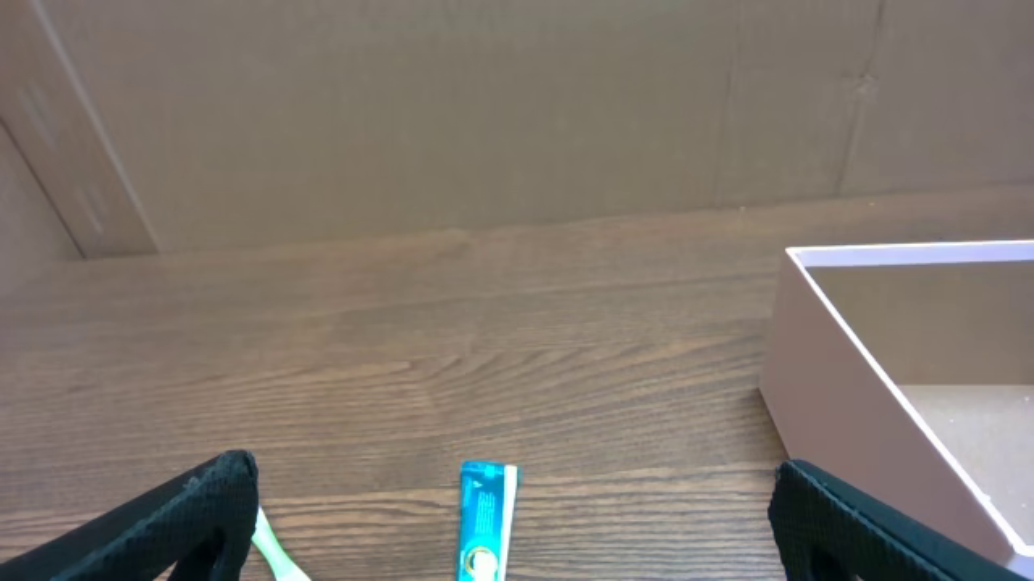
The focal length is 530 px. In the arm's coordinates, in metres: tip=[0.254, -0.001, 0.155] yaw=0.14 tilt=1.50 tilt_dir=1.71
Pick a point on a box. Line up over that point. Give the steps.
Box: pixel (942, 389)
Spot straight below the gripper: below the image
Error right in the image ≈ 0.260 m
Error up in the image ≈ 0.190 m
Image right, in the arm's axes = (cos(yaw), sin(yaw)) = (cos(0.14), sin(0.14)) = (0.990, 0.140)
Image up, in the arm's axes = (-sin(yaw), cos(yaw)) = (-0.140, 0.990)
Move = error right × image right + error up × image up = 0.260 × (0.990, 0.140) + 0.190 × (-0.140, 0.990) = (0.231, 0.224) m
Goal = tip + move = (0.254, -0.001) + (0.231, 0.224) = (0.485, 0.223) m
Length of the move = √(0.231² + 0.224²) = 0.322 m
Lined up to begin with (within 0.02 m)? 0.322 ≥ 0.02, so no
